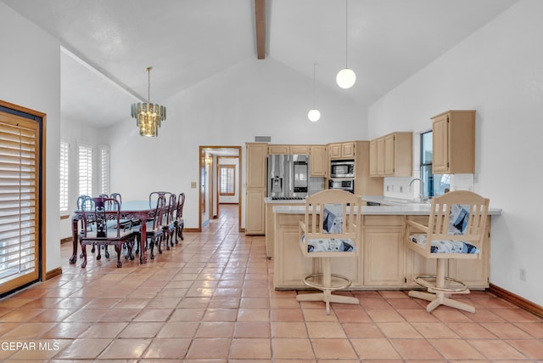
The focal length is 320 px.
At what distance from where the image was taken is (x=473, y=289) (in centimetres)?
326

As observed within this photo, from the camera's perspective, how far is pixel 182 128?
7.15 meters

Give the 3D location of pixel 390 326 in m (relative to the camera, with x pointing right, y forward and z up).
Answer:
(0.93, 2.48, -1.13)

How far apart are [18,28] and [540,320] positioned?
5.44 meters

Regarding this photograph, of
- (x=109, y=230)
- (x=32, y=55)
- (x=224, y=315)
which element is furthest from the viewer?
(x=109, y=230)

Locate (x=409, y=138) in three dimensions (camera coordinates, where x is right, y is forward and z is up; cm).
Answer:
(216, 497, 68)

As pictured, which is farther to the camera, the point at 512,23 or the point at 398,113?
the point at 398,113

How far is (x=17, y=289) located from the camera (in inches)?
125

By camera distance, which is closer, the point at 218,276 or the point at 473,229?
the point at 473,229

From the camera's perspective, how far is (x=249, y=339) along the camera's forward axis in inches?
89.0

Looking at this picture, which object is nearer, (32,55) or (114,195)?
(32,55)

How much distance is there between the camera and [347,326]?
2.49 m

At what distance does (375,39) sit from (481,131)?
1.95m

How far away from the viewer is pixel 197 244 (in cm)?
568

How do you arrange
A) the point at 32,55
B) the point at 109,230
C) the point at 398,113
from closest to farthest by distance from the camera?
the point at 32,55
the point at 109,230
the point at 398,113

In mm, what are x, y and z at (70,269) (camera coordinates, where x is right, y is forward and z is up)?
(-2557, 4039, -1124)

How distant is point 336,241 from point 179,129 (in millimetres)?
5414

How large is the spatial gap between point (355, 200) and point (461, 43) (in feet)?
8.53

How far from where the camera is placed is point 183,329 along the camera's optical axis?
94.9 inches

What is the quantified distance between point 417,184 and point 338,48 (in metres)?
2.49

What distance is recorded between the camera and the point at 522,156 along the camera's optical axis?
286 cm

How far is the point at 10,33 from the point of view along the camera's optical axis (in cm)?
305

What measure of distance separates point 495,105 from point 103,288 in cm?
444
